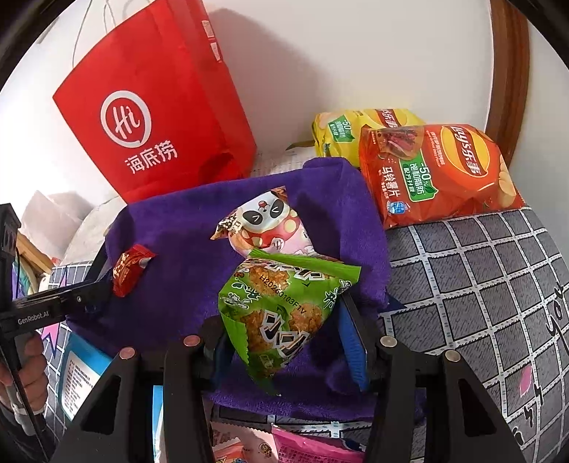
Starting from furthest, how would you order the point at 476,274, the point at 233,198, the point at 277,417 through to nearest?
the point at 233,198 > the point at 476,274 > the point at 277,417

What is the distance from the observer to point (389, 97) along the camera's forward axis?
0.926 ft

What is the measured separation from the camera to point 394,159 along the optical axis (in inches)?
7.06

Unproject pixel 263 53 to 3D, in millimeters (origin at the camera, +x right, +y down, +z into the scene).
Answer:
(-31, -249, 244)

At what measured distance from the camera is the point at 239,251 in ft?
0.521

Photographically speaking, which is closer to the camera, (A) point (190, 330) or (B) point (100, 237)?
(A) point (190, 330)

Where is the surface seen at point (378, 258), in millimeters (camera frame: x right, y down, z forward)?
(60, 17, 134)

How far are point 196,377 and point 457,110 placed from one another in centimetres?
47.6

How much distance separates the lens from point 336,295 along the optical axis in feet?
0.349

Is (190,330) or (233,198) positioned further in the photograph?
(233,198)

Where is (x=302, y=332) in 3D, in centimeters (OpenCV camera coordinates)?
(0.8, 4.4, 9.2)

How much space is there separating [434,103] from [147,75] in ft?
1.350

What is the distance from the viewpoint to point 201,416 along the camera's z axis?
0.143 ft

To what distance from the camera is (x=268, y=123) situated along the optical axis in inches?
13.05

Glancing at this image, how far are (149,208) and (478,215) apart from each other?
1.338 feet

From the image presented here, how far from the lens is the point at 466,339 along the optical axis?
107mm

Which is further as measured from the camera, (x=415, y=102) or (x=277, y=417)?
(x=415, y=102)

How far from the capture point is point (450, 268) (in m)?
0.147

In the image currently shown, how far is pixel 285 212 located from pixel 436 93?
0.341 m

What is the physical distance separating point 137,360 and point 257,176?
28.1 cm

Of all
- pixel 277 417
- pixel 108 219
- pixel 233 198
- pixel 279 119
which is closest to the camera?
pixel 277 417

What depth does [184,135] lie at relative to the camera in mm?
225
